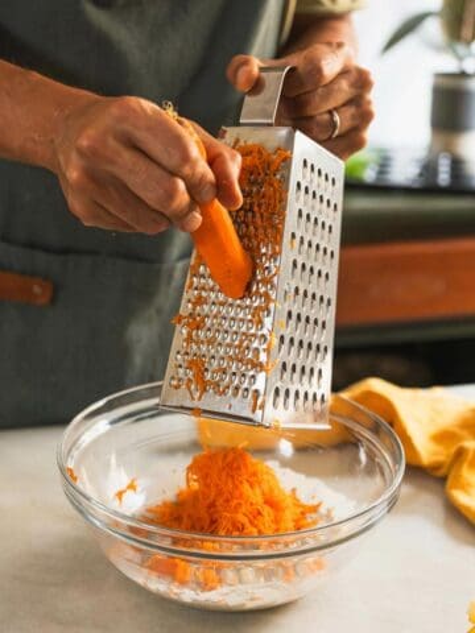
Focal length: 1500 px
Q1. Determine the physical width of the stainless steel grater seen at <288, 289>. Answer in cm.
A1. roughly 9.6 centimeters

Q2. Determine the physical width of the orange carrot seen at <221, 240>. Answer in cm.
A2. roughly 2.6 centimeters

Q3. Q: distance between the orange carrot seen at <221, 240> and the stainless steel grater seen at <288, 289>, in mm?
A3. Looks like 66 millimeters.

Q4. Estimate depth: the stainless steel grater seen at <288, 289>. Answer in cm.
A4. The depth is 96.0 centimeters.

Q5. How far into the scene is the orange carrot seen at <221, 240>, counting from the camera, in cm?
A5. 91.8 centimeters, roughly.

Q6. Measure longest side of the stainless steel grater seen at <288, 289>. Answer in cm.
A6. Around 23.2 centimeters, longest side.

